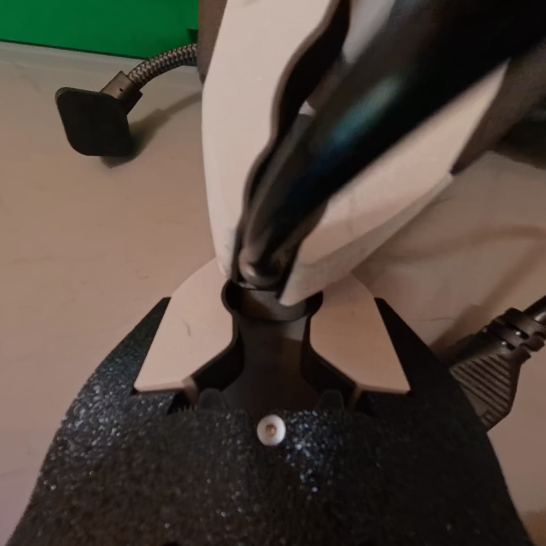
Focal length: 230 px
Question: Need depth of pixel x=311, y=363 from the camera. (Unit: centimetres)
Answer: 7.2 cm

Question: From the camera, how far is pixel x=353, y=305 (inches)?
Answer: 3.4 in

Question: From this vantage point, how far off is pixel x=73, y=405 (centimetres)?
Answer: 5.7 cm

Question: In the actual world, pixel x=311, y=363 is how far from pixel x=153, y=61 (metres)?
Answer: 0.195 m

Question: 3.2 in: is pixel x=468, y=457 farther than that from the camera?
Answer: No

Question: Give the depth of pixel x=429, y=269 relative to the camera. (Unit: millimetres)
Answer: 145 mm

